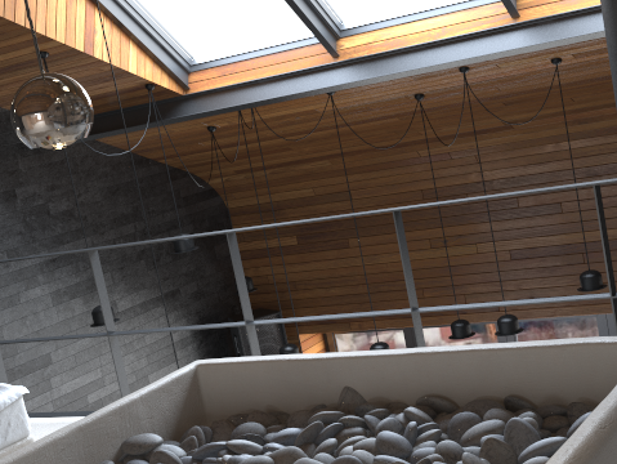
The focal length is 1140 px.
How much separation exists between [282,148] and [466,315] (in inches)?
87.0

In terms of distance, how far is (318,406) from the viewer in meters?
4.01

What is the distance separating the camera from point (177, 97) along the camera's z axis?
8.60 metres

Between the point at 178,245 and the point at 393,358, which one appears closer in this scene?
the point at 393,358

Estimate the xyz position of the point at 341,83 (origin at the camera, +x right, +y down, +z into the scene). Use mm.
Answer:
(228, -1014, 7870)

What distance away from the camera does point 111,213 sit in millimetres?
9799

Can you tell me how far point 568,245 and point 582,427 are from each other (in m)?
7.03

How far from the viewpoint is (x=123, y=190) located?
32.7ft

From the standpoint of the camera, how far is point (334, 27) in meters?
7.85

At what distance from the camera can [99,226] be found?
31.7 feet

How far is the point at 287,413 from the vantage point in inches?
163

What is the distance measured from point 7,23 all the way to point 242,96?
72.0 inches

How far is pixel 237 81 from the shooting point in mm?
8336

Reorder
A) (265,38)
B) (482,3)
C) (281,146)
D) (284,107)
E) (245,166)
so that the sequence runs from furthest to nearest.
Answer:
1. (245,166)
2. (281,146)
3. (284,107)
4. (265,38)
5. (482,3)

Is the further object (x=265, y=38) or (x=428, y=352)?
(x=265, y=38)

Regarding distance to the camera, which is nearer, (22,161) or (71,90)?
(71,90)

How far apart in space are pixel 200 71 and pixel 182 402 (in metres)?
4.72

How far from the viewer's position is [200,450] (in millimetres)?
3744

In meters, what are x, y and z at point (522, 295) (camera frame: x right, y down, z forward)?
(1.85, 0.55, 9.91)

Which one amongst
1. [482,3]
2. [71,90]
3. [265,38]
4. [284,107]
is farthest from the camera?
[284,107]

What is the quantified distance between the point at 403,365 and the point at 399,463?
74cm

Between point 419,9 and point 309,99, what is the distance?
1377 mm

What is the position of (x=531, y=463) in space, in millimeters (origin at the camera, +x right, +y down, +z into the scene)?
(595, 617, 3031)
